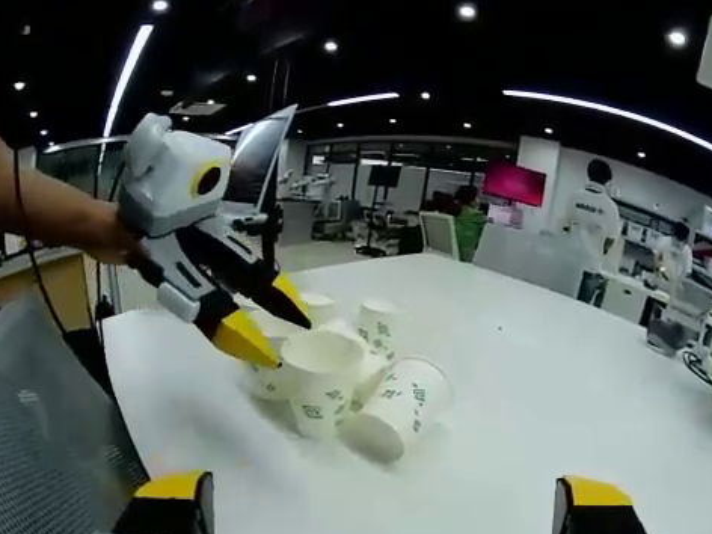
Give me the range from the camera to point (450,269). [cm] Round it. Say it as you would aloud.
Answer:
One hundred eleven centimetres.
Depth-wise, how much farther is point (154,364) than the upright cup near (323,376) (cm)? Round it. Say it as you would aloud.
Answer:
Eleven centimetres.
Distance between the tipped cup near (403,408) and the upright cup near (323,376) please
[cm] Round it. Say it as you would aloud.
Answer:
Seven centimetres.
Determine whether the tipped cup near (403,408) is positioned at a distance of less than 12 centimetres from the camera. (yes/no)
Answer:
No.
does point (491,187) exceed 100 centimetres in distance from the camera
(yes/no)
Answer:
Yes.
Depth ordering question: point (157,338) in front of point (575,408) relative to the camera? (yes/no)
Answer:
No.
Tell me the distance from the viewpoint to point (423,426). [cm] Round it. Say it as you would aloud.
Answer:
Twenty-four centimetres.
